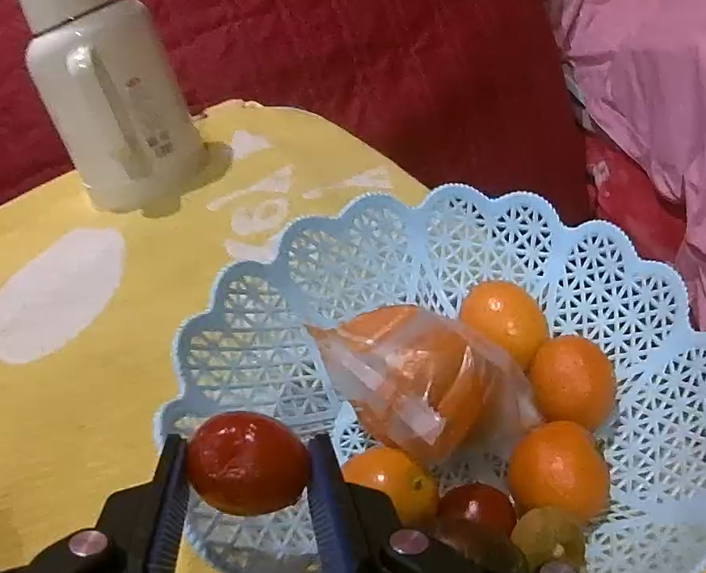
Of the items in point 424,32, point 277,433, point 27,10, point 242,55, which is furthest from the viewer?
point 424,32

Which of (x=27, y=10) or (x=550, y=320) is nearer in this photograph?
(x=550, y=320)

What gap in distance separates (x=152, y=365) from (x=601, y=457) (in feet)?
0.746

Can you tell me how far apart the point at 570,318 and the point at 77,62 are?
1.196 feet

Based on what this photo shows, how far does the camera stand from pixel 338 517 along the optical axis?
8.5 centimetres

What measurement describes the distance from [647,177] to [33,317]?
3.791 feet

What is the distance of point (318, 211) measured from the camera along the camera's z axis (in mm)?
344

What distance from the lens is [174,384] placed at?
246mm

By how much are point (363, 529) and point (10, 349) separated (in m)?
0.317

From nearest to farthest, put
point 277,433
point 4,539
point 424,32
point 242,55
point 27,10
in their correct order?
point 277,433 → point 4,539 → point 27,10 → point 242,55 → point 424,32

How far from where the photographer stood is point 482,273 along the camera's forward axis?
0.246 meters

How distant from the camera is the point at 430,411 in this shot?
0.467ft

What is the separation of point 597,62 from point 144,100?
1.100 metres

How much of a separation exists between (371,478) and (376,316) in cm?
5.9

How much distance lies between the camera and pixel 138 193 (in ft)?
1.333

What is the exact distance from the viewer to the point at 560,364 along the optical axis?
0.180 m

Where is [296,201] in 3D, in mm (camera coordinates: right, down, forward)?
(-40, -63, 362)

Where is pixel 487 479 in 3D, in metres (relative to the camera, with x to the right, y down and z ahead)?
(0.051, 0.068, 0.166)

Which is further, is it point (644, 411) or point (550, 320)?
point (550, 320)

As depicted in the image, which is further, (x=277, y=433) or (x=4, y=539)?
(x=4, y=539)

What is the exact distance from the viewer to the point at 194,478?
104 millimetres

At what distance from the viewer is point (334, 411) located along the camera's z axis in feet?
0.697

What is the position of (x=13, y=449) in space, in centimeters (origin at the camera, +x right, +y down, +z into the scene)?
(-18.7, 9.2, 22.0)
